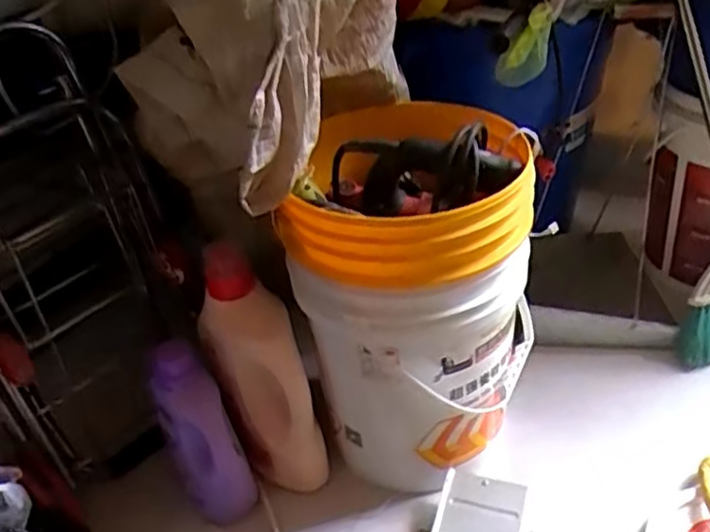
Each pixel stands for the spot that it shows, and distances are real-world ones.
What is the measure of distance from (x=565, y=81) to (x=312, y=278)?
49.4 centimetres

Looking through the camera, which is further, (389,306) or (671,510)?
(671,510)

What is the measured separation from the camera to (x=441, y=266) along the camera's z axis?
0.732 metres

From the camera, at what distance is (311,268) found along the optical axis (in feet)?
2.601

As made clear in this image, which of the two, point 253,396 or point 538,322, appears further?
point 538,322

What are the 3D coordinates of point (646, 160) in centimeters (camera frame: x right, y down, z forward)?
(50.8, -18.4, 121.6)

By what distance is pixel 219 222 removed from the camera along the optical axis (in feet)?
3.331

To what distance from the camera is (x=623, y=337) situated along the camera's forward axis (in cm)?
115.5

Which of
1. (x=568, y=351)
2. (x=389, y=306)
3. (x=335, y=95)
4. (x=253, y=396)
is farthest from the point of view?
(x=568, y=351)

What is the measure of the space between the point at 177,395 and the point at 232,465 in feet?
0.395

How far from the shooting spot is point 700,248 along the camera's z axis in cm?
116.9

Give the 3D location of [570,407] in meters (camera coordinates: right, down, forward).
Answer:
(0.327, 0.214, 1.057)

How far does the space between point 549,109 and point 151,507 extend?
32.89 inches

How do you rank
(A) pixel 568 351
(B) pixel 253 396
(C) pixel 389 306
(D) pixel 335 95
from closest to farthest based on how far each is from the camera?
(C) pixel 389 306
(D) pixel 335 95
(B) pixel 253 396
(A) pixel 568 351

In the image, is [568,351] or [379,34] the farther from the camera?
[568,351]

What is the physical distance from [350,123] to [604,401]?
57.2cm

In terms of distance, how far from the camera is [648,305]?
128.7 centimetres

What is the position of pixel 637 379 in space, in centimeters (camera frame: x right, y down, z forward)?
(44.3, 17.8, 109.7)

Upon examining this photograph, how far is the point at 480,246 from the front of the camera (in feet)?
2.437

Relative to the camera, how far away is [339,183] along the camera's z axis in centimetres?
89.6

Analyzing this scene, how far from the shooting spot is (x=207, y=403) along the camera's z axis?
0.872 m

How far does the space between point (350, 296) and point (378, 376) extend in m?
0.140

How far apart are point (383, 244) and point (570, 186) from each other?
2.818 feet
